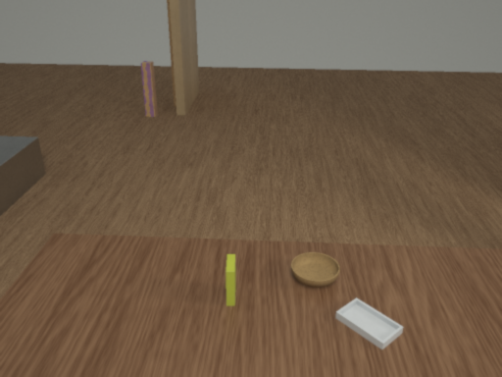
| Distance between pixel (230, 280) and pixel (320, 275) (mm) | 163 |
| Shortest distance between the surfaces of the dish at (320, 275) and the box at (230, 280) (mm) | 92 |
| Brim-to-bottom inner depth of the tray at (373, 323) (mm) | 8 |
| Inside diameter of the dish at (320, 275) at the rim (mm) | 74 |
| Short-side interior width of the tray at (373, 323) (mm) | 40 |
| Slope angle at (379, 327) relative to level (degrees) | 0 |
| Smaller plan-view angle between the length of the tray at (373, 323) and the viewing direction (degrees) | 41 |
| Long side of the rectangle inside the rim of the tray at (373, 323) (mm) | 73 |
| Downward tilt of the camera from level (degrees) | 27 |
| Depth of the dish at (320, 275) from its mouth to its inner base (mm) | 17 |
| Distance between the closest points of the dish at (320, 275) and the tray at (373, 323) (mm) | 46 |
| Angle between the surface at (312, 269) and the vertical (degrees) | 90 |
